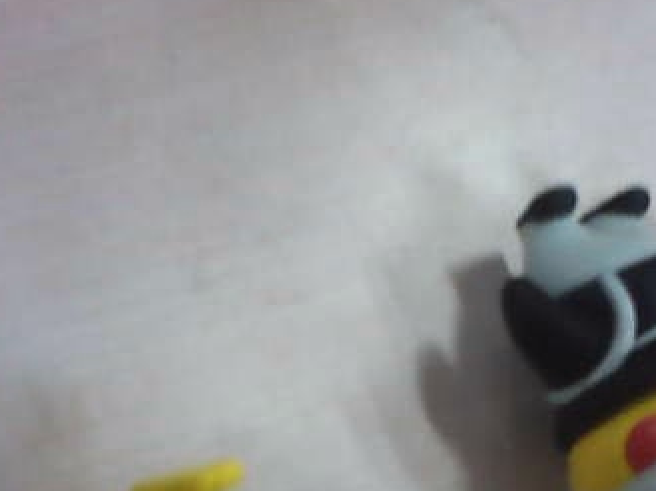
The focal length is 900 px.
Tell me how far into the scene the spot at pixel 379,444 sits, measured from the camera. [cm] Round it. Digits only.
12
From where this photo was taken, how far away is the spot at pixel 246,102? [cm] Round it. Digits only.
13
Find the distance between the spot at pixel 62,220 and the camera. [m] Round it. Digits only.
0.12
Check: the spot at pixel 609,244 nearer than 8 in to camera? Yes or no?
Yes
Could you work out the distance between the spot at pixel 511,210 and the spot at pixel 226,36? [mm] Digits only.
50
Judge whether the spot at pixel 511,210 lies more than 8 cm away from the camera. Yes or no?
Yes
